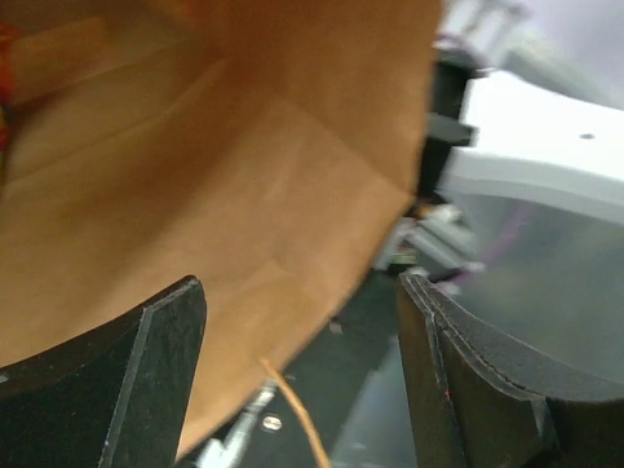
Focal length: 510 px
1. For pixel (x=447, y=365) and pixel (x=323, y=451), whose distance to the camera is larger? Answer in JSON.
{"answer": "pixel (x=323, y=451)"}
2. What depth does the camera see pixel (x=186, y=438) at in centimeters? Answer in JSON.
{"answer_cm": 26.1}
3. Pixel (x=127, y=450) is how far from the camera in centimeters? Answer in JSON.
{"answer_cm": 9.1}
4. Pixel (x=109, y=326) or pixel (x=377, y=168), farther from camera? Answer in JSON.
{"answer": "pixel (x=377, y=168)"}
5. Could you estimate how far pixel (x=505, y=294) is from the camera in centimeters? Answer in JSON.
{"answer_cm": 41.9}
